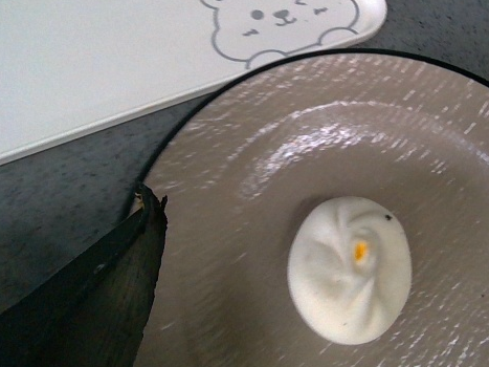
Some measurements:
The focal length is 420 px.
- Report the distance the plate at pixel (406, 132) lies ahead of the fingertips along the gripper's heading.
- About 4.4 in, forward only.
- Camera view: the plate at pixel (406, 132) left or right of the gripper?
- Right, as far as I can tell.
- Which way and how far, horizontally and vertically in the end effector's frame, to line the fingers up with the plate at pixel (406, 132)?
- The gripper should go 1.9 in to the right and 1.7 in down.
